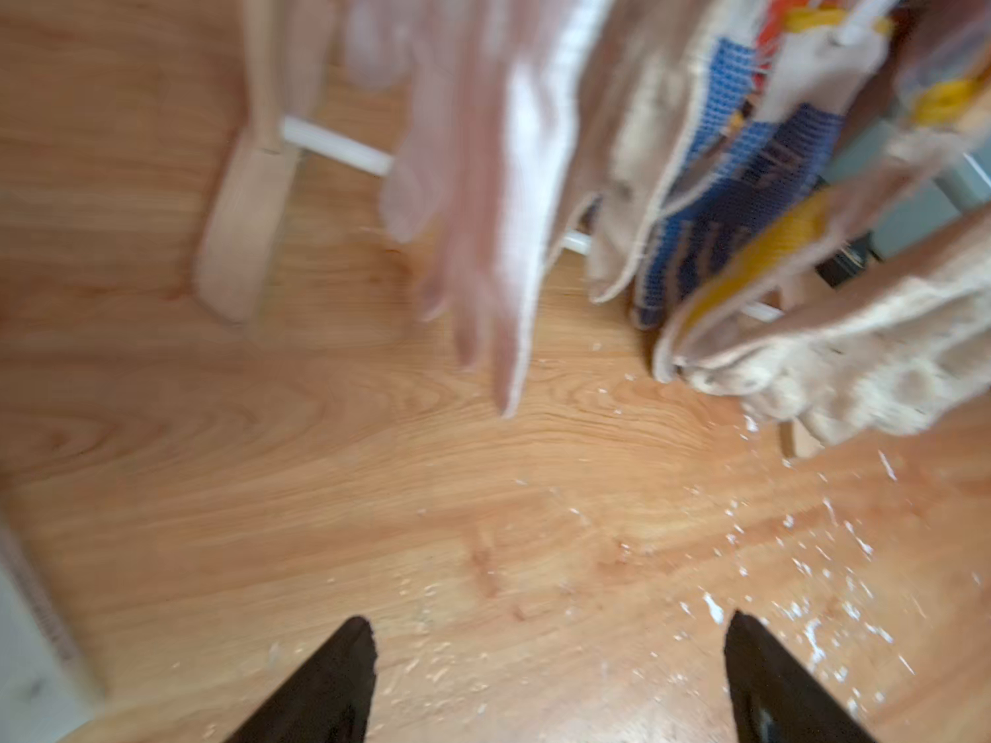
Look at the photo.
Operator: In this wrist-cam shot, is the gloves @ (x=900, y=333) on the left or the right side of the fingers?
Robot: right
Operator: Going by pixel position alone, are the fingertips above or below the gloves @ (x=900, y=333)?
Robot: below
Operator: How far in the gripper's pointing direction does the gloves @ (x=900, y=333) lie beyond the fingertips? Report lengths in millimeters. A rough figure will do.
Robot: 151 millimetres
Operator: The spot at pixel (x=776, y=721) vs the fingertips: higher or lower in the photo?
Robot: lower
